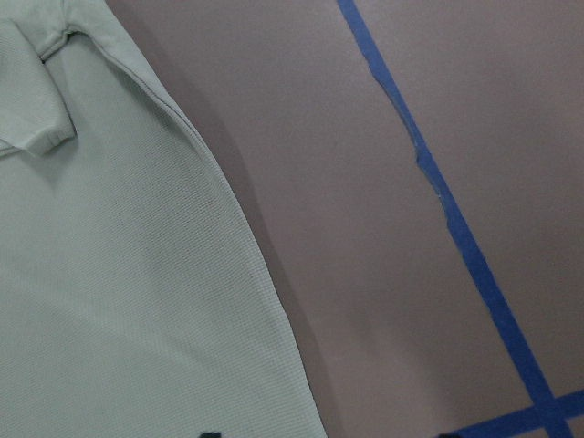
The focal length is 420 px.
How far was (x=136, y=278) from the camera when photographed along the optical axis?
0.933ft

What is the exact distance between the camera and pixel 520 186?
22.5cm

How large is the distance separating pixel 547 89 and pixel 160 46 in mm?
267

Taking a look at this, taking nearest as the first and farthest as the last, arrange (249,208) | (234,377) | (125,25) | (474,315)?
(474,315)
(234,377)
(249,208)
(125,25)

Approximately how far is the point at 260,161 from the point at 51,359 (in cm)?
19.9

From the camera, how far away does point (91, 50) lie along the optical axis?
344 millimetres

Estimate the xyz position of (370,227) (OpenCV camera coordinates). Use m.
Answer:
(0.045, 0.006, 0.245)

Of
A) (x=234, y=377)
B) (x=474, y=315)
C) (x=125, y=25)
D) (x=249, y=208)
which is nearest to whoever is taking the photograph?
(x=474, y=315)

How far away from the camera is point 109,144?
1.042 feet

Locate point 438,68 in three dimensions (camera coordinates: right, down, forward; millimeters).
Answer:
(87, -89, 253)

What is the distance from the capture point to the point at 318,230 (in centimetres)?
25.4

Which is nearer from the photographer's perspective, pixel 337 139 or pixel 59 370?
pixel 337 139

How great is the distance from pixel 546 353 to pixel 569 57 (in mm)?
160

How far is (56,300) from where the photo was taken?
299 mm

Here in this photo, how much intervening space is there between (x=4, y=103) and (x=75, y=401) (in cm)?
25.1

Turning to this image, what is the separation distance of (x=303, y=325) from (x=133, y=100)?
0.694 ft

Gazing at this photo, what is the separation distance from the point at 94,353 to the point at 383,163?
22.5cm

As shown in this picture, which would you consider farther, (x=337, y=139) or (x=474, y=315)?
(x=337, y=139)

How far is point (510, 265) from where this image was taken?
218 mm

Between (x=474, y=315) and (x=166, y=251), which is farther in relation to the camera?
(x=166, y=251)

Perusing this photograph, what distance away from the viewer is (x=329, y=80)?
0.27m

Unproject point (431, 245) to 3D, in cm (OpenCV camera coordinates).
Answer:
(7.6, 1.5, 23.2)

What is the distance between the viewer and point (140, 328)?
275 mm
